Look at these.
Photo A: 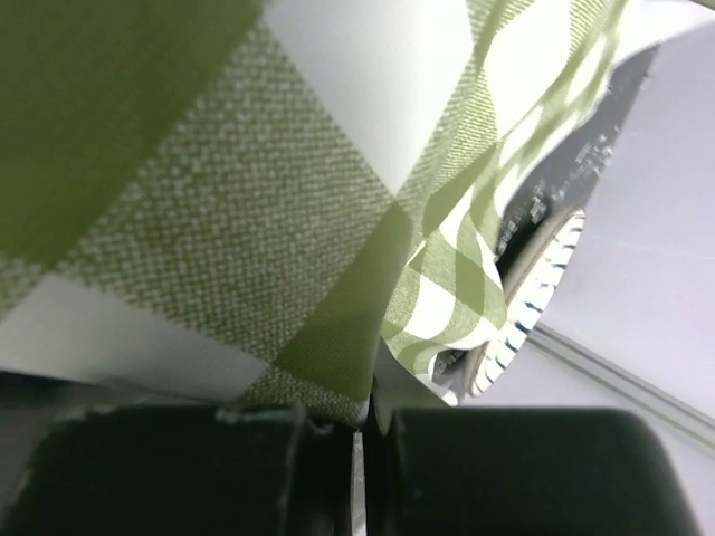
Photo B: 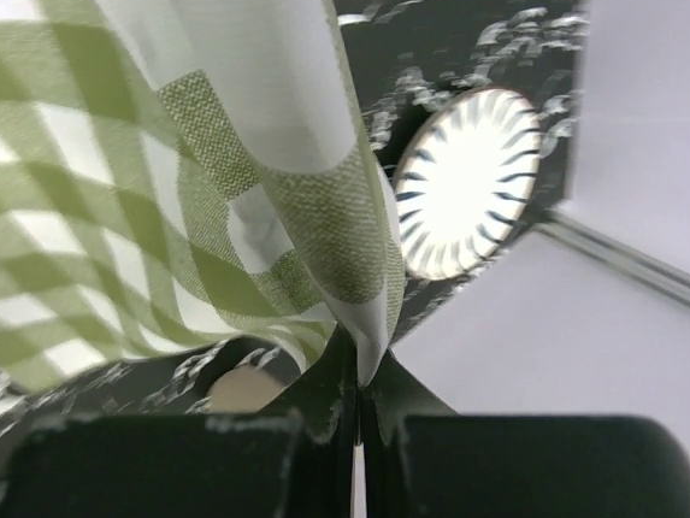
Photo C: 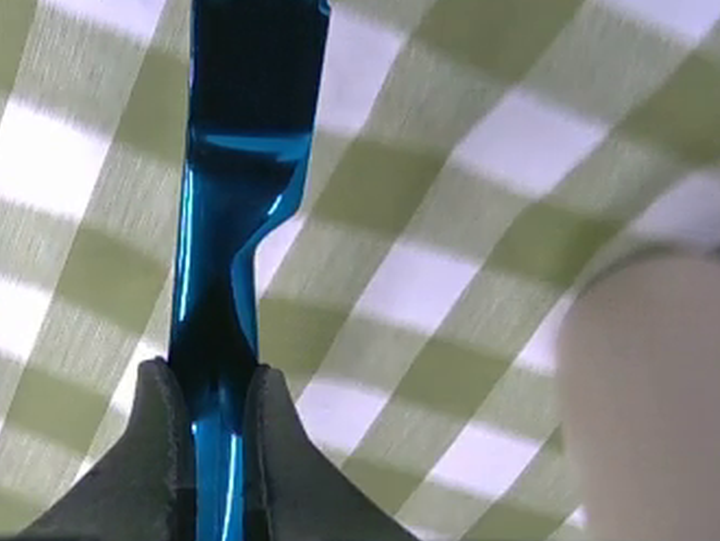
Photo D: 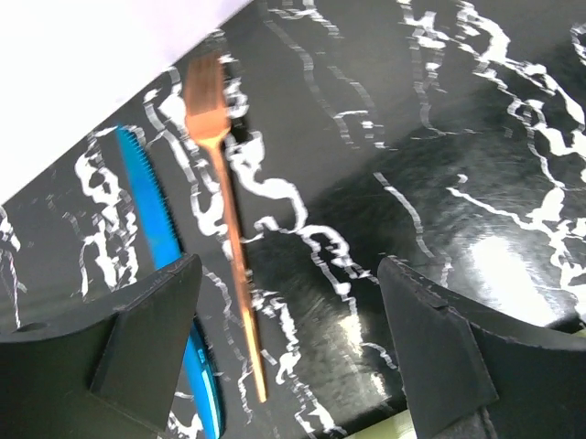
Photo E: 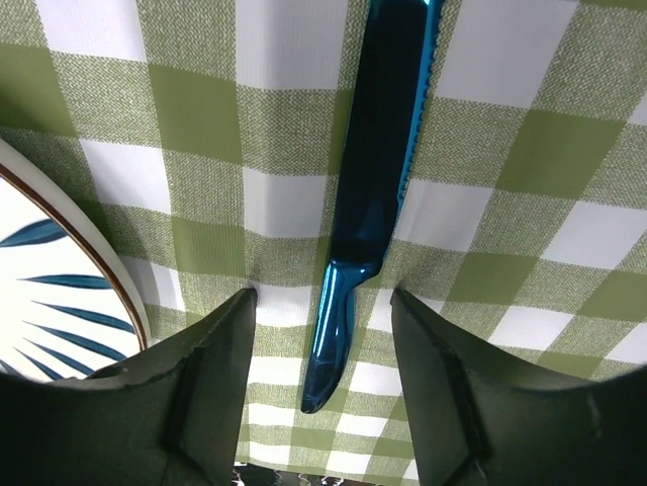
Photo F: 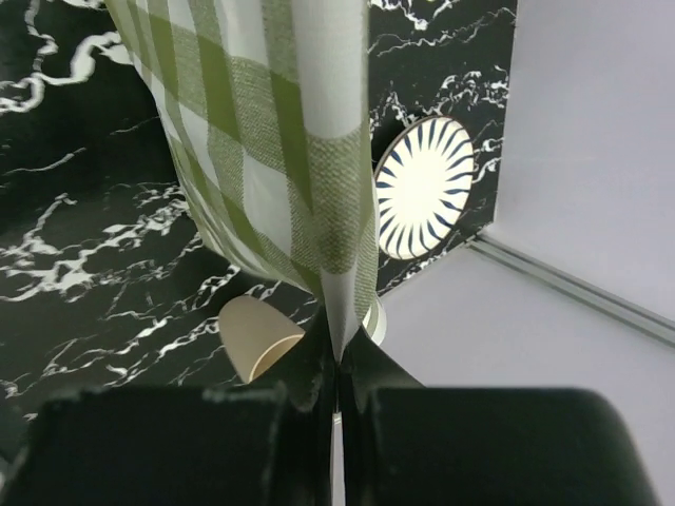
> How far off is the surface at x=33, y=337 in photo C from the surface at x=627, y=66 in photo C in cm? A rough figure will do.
around 16 centimetres
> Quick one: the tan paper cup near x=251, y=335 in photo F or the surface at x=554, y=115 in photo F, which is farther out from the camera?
the surface at x=554, y=115 in photo F
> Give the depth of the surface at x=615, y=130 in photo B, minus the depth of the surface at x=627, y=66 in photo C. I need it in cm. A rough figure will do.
34 centimetres
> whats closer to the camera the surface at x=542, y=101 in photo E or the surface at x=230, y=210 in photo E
the surface at x=542, y=101 in photo E
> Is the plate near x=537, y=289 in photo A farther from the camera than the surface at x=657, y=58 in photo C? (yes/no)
yes
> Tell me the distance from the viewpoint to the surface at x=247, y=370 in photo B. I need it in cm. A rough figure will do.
around 42 centimetres
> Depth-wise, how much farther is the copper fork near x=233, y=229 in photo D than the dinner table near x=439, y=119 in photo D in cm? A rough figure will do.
around 3 centimetres
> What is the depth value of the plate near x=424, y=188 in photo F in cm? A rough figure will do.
around 58 centimetres
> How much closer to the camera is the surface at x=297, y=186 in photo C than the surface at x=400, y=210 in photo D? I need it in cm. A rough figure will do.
6 centimetres
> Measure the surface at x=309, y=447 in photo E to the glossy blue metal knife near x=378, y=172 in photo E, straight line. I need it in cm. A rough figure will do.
around 19 centimetres
